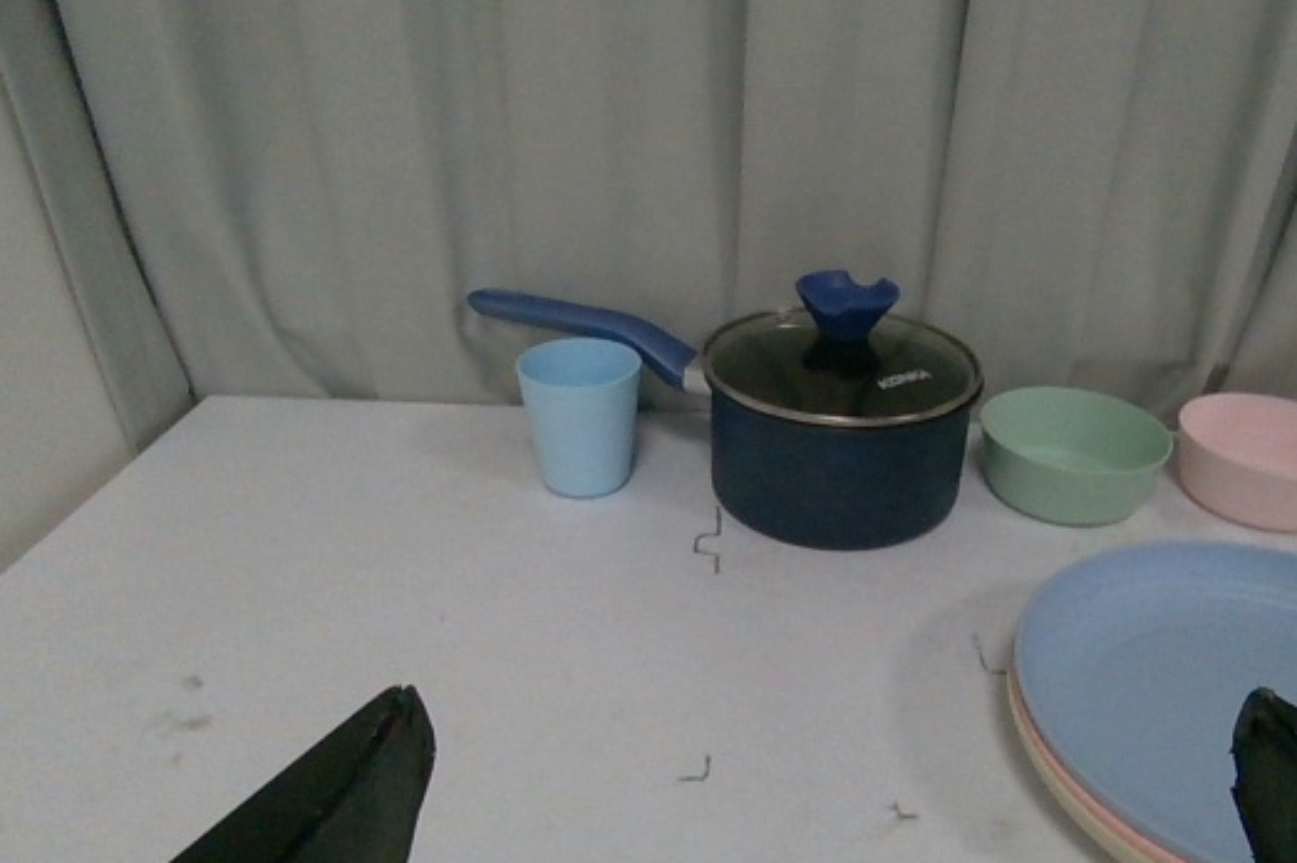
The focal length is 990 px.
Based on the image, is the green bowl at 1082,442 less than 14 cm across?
Yes
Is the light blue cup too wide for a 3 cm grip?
Yes
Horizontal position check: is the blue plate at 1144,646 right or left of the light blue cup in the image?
right
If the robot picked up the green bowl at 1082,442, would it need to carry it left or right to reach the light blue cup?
left
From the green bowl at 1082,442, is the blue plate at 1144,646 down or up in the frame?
down
